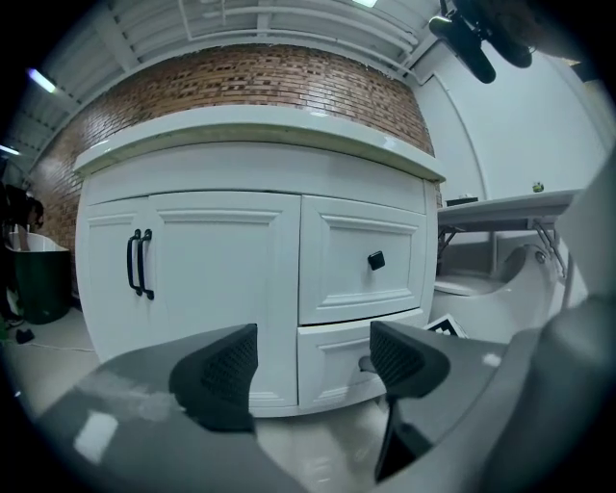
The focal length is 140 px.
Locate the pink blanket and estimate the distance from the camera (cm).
Not found.

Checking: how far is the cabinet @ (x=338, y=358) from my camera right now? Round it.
About 24 cm.

